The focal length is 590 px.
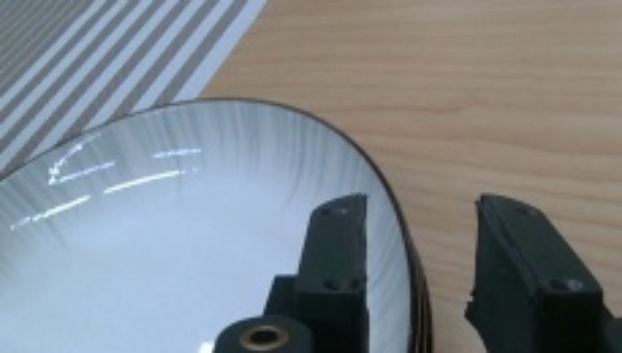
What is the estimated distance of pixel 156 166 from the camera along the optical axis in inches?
8.56

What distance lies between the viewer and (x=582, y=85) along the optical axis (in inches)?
8.52

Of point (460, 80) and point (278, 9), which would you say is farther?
point (278, 9)

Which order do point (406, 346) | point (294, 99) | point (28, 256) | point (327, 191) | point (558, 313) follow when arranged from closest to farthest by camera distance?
point (558, 313) → point (406, 346) → point (327, 191) → point (28, 256) → point (294, 99)

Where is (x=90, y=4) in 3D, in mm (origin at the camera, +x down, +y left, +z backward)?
(-118, 149, -429)

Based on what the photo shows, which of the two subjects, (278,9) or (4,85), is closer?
(278,9)

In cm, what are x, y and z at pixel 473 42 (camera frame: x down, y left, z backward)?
(-5.9, -7.2, -25.6)

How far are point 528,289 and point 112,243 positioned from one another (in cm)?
17.8

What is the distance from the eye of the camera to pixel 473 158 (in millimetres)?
212

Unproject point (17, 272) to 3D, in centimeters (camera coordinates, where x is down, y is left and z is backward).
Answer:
(3.5, 10.4, -22.2)

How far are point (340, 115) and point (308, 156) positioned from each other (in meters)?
0.072

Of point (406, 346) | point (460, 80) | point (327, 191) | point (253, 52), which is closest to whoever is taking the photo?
point (406, 346)

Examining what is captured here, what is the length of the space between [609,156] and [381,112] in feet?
0.305

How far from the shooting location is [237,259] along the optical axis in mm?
198

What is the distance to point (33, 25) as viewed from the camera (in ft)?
1.440

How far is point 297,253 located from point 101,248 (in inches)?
3.07

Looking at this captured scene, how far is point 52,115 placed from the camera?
1.123 ft

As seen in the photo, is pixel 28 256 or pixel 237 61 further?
pixel 237 61

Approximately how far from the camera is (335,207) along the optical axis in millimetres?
97

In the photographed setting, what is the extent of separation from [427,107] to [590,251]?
93 mm

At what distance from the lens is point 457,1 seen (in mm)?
281

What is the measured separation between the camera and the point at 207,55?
0.328 meters

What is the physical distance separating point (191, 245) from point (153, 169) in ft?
0.104
